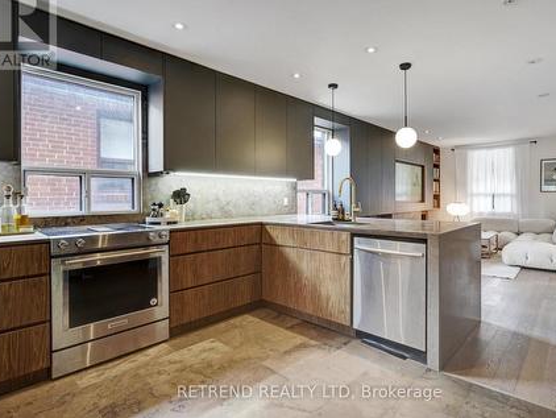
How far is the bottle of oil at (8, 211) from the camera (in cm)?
228.7
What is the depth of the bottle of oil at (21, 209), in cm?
232.8
